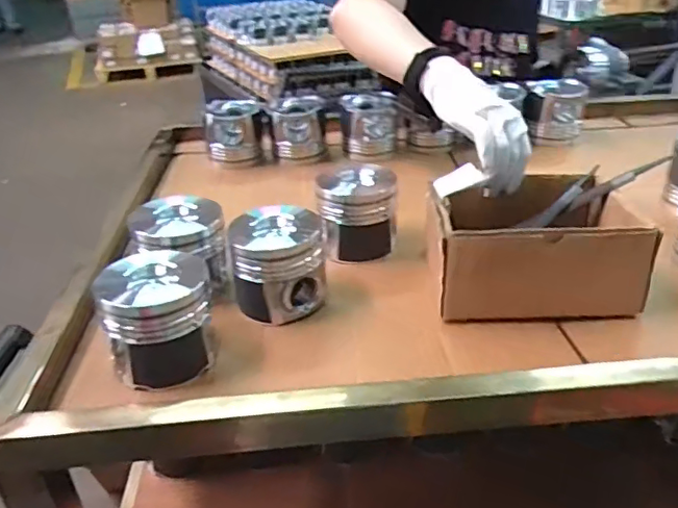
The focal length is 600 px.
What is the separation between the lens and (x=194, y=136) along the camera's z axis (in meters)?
1.157

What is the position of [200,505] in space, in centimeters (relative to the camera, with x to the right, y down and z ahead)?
(-15.2, 27.7, 66.2)

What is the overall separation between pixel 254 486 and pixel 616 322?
0.430 m

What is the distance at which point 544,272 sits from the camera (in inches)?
22.18

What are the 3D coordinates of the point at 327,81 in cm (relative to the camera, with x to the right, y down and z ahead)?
(-5.3, -80.9, 280.5)

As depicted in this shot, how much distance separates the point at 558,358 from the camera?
0.548 meters

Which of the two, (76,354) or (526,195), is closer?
(76,354)

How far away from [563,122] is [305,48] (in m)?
2.051

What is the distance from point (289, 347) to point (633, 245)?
1.099 feet

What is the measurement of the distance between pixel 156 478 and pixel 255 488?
4.45 inches

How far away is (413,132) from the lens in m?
0.985

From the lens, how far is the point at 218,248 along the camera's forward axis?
64.2 cm

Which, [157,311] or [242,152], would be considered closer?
[157,311]

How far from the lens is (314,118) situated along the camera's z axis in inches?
37.11

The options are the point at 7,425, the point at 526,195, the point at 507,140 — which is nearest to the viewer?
the point at 7,425

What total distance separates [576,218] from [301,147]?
0.484 metres

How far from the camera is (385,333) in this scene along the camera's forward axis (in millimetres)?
580

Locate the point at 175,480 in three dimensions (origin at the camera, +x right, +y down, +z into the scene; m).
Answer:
(-0.186, 0.258, 0.687)

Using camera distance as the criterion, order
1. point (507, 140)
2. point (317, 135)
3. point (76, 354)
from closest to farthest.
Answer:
point (76, 354)
point (507, 140)
point (317, 135)

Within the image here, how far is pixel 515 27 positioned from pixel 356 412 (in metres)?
0.968

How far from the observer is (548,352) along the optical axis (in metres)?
0.554

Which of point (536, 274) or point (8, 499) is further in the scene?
point (536, 274)

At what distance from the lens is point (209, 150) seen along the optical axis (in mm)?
986
